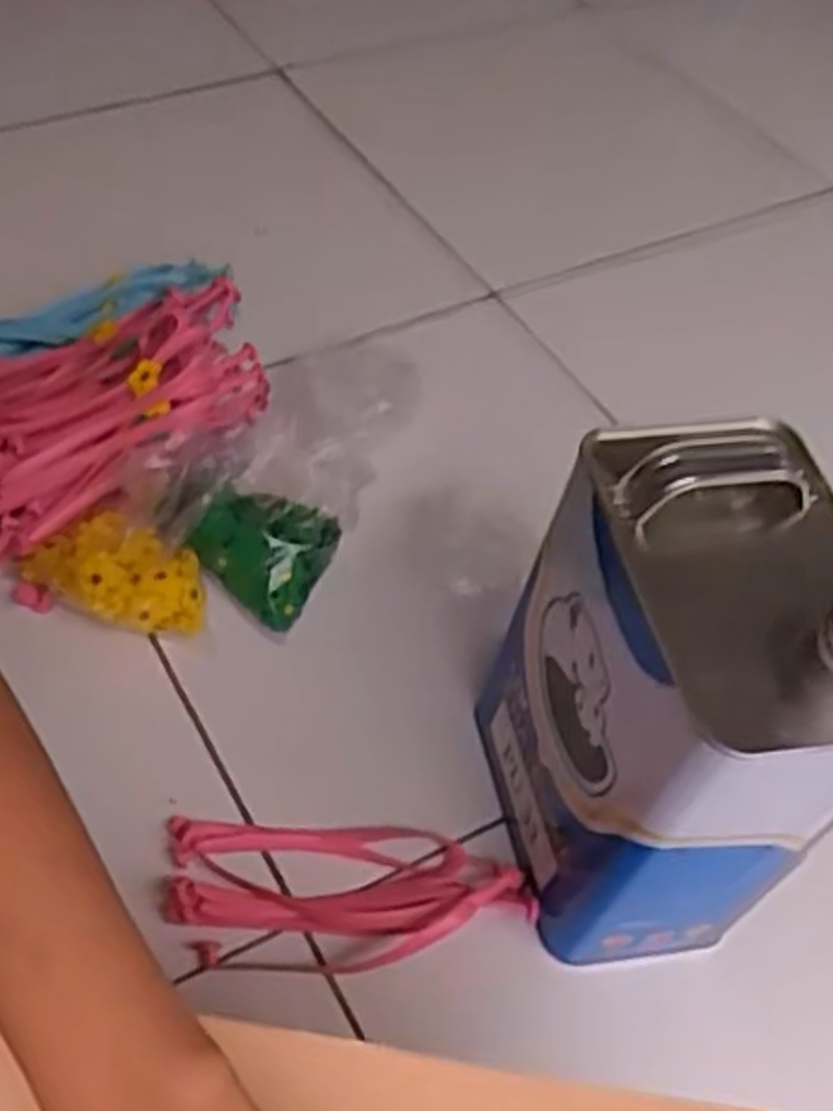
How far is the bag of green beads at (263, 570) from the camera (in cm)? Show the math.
Endpoints: (200, 516), (317, 584)
Real size ≈ 9.0 cm
Size in the image = √((317 - 200)² + (584 - 516)²) = 135 px
Focal length ≈ 1100 px
Distance from the camera = focal length × real size / size in the image = 1100 × 9.0 / 135 = 73.3 cm
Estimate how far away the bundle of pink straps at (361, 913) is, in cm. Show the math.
Endpoints: (162, 895), (535, 913)
Real size ≈ 20.2 cm
Size in the image = √((535 - 162)² + (913 - 895)²) = 373 px
Distance from the camera = focal length × real size / size in the image = 1100 × 20.2 / 373 = 59.6 cm
